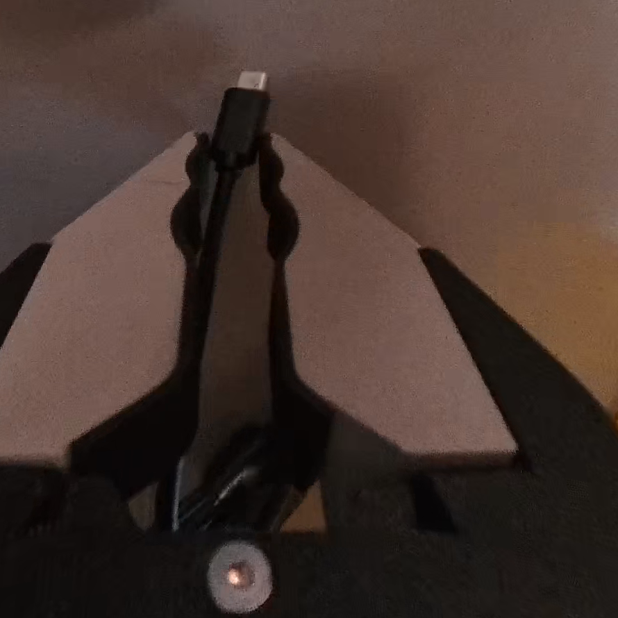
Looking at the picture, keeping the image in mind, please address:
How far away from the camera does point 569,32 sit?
0.210 meters

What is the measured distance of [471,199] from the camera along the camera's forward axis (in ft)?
0.700

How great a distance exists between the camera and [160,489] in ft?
0.584

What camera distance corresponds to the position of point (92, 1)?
0.394 feet

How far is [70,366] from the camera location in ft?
0.240

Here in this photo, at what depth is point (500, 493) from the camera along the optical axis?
6.9cm

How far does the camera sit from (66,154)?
0.131 metres

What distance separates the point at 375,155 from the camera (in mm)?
183

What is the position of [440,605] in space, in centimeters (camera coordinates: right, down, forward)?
(1.1, 2.4, 5.6)

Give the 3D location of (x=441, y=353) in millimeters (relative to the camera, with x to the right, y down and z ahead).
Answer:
(17, 5, 82)

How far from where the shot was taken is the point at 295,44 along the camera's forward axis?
15.3 centimetres

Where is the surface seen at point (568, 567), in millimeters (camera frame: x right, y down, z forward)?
(24, 23, 64)
